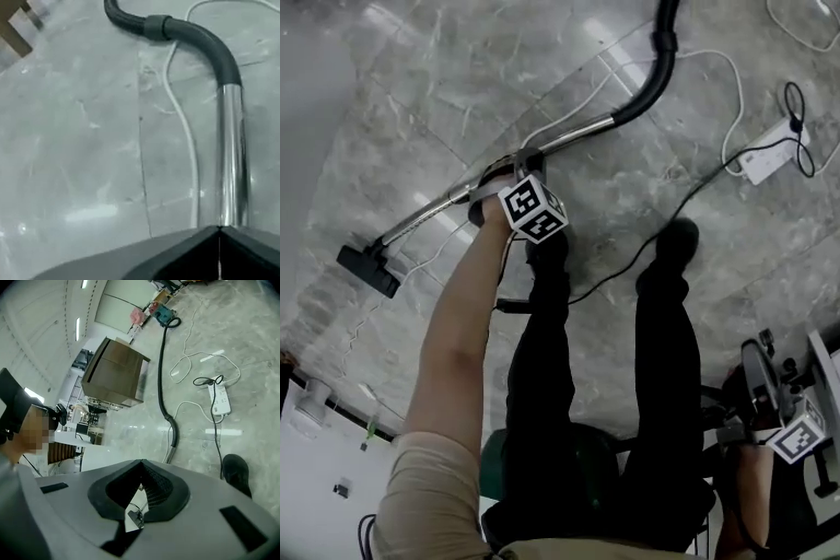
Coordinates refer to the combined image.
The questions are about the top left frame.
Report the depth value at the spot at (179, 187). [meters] ~0.213 m.
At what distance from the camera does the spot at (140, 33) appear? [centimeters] ~36.3 cm.
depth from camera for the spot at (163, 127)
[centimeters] ~25.8 cm.
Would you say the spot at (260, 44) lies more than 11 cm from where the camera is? Yes.
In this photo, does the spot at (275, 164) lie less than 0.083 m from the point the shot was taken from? No.
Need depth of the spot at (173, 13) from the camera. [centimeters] ~38.8 cm.
